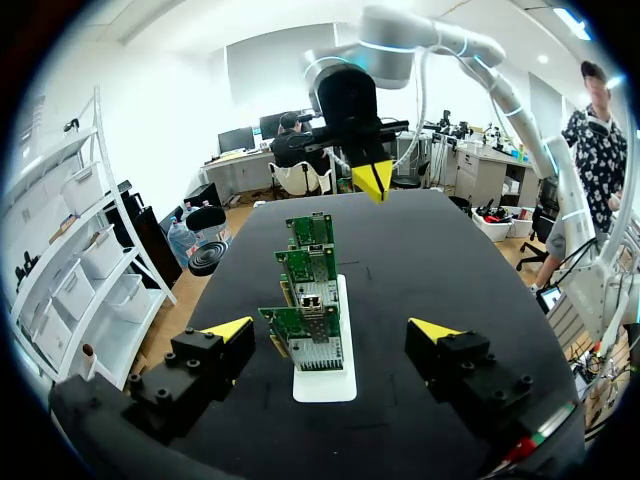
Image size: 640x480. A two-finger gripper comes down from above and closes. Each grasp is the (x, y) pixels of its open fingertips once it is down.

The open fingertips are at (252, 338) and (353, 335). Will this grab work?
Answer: No

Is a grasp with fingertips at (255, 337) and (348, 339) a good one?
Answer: No

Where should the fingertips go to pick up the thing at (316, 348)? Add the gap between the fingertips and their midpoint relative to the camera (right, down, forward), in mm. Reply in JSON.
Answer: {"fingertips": [[258, 324], [348, 324]], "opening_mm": 80, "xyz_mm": [-24, 69, 169]}

